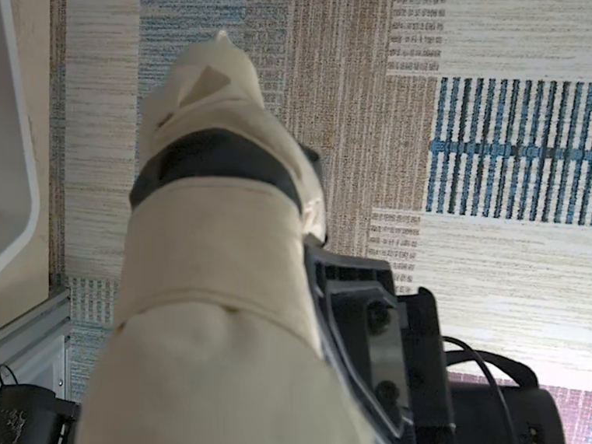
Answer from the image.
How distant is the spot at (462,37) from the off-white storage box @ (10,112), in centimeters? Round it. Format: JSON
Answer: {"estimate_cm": 54}
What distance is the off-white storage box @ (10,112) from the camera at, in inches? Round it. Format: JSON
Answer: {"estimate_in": 13}
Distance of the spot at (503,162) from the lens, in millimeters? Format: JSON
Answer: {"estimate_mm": 692}
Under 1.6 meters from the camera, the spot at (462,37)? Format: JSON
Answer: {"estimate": true}
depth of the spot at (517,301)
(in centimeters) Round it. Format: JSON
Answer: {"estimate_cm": 71}
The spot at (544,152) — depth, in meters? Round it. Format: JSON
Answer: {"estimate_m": 0.69}
